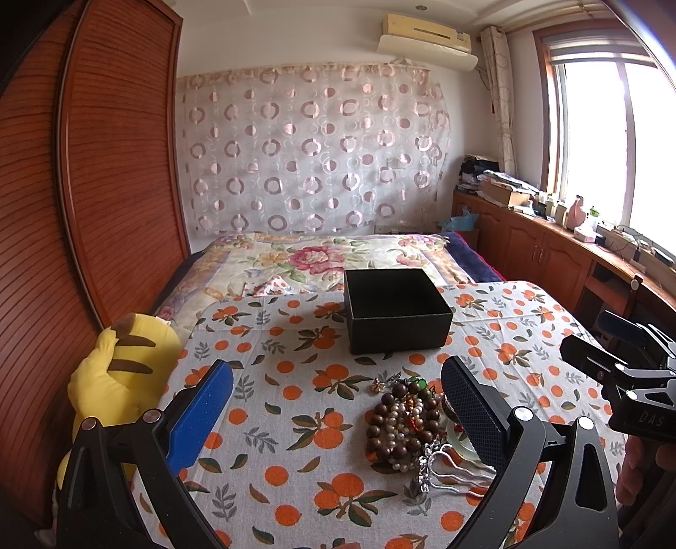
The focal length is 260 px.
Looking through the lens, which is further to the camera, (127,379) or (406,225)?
(406,225)

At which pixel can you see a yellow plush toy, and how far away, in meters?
(123, 372), 0.351 meters

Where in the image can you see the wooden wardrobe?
(106, 189)

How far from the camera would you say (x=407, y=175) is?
6.656ft

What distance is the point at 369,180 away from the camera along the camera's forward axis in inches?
80.63

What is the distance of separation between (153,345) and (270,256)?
2.917ft

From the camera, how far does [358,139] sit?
1864 mm

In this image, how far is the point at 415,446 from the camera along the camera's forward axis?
191 millimetres

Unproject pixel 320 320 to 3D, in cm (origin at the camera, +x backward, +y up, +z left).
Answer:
(-38.6, -4.9, 2.5)

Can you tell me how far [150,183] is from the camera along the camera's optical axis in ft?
2.701

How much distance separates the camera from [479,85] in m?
1.619

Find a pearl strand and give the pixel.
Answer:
(404, 416)

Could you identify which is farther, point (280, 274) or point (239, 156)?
point (239, 156)

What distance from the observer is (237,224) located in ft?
6.859

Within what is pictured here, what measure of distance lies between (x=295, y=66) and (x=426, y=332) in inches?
87.53

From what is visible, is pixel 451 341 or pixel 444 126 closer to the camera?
pixel 451 341

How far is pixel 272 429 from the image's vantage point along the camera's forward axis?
0.226 metres

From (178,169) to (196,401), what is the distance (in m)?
2.387

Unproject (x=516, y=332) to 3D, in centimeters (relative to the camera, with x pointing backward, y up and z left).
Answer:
(-33.9, -7.2, -28.4)

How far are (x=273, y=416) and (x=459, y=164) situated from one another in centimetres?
248.2
